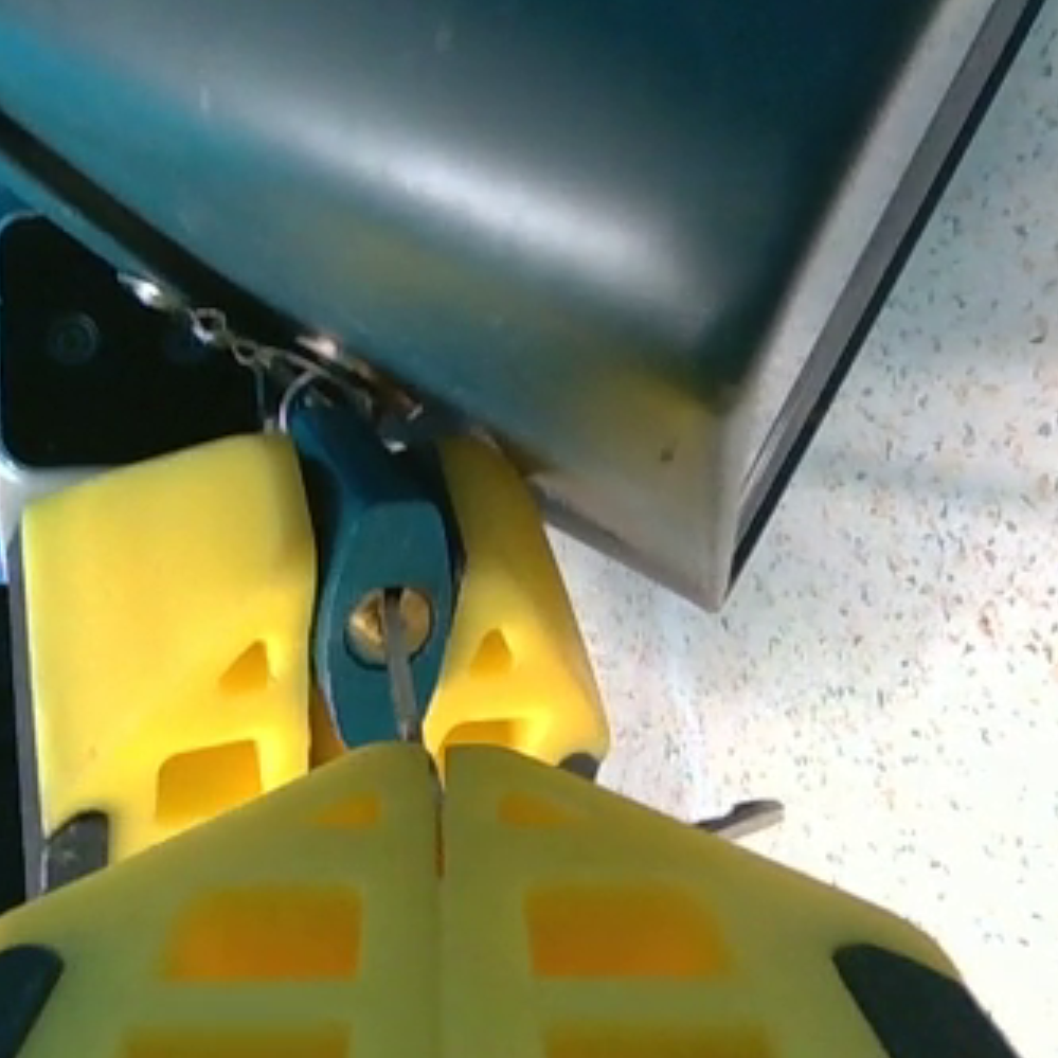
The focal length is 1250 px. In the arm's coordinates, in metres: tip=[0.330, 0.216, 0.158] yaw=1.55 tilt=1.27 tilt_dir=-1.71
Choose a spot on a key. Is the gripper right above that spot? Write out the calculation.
Key: pixel (405, 684)
Where the gripper would land: right of the image
Offset right in the image ≈ -0.023 m
Offset up in the image ≈ -0.005 m
Image right, in the arm's axes = (cos(yaw), sin(yaw)) = (cos(1.55), sin(1.55)) = (0.021, 1.000)
Image up, in the arm's axes = (-sin(yaw), cos(yaw)) = (-1.000, 0.021)
Move = offset right × image right + offset up × image up = -0.023 × (0.021, 1.000) + (-0.005) × (-1.000, 0.021) = (0.005, -0.023) m
New position = tip + move = (0.330, 0.216) + (0.005, -0.023) = (0.335, 0.193) m
Distance to move = √(0.005² + (-0.023)²) = 0.024 m
Lined up (within 0.02 m)? 0.024 ≥ 0.02, so no
